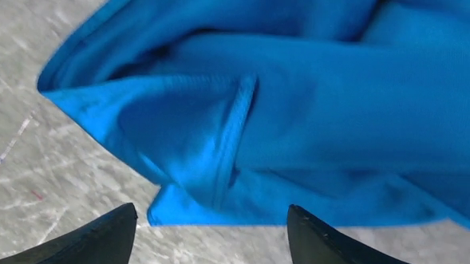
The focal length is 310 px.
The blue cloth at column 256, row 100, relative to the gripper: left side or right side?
right
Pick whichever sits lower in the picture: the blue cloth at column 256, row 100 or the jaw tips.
the jaw tips
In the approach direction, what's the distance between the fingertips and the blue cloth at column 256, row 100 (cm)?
5.2
